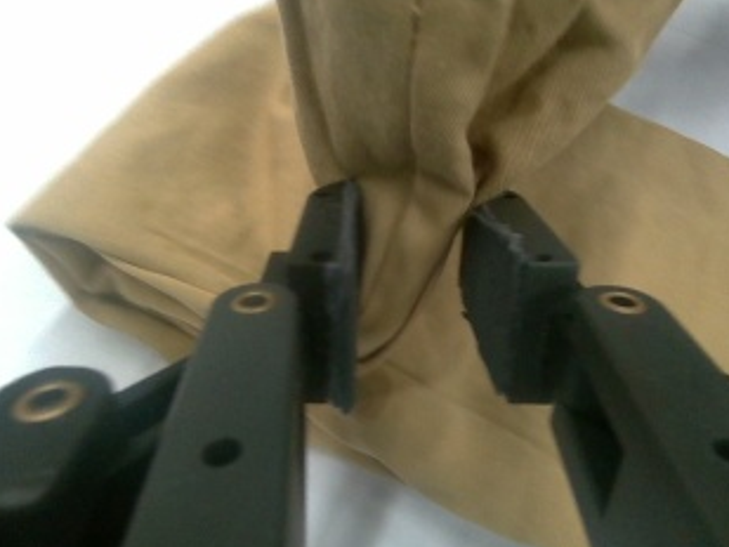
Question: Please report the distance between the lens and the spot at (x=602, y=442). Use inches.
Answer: 2.7 in.

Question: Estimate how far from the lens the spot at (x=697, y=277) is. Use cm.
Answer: 16.2 cm.

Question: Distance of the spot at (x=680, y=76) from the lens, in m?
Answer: 0.225 m.

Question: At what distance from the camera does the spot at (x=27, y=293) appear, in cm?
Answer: 14.5 cm.

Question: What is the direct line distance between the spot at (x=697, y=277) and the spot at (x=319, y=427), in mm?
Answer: 129 mm.

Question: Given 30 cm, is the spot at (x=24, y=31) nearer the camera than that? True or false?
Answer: True.

